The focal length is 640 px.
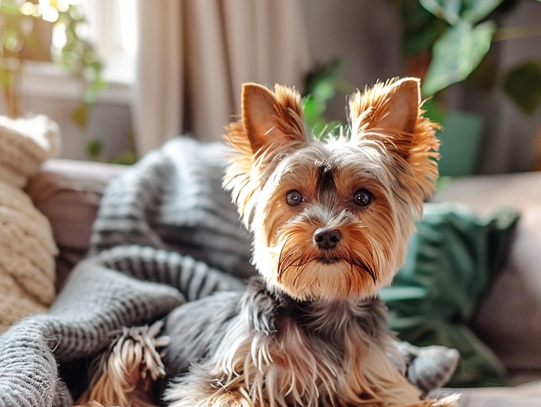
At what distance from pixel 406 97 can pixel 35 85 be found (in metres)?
1.83

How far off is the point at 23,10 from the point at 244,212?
1554 mm

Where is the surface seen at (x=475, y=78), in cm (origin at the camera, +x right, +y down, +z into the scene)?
(112, -68, 360)

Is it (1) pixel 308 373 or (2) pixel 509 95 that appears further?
(2) pixel 509 95

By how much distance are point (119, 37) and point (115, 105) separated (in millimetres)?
440

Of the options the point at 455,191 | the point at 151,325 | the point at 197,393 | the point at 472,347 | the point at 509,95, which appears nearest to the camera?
the point at 197,393

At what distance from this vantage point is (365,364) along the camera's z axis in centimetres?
136

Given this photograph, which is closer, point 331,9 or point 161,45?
point 161,45

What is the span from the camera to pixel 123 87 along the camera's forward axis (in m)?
2.97

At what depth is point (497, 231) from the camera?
7.60ft

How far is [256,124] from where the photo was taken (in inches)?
55.2

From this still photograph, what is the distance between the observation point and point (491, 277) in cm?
230

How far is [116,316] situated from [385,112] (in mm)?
763

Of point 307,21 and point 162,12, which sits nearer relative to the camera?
point 162,12

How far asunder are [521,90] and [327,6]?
1.17 m

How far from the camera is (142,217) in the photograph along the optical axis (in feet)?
6.19

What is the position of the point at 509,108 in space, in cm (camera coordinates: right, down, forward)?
(141, -56, 388)

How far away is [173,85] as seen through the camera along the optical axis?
9.28 ft

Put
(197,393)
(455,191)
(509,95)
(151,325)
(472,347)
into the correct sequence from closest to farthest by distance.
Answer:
(197,393) < (151,325) < (472,347) < (455,191) < (509,95)

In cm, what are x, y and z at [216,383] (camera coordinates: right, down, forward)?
(-11, 37, 132)

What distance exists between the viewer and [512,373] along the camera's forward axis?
218cm

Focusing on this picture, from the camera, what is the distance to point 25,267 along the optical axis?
1597mm

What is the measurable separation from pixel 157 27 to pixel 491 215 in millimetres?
1571
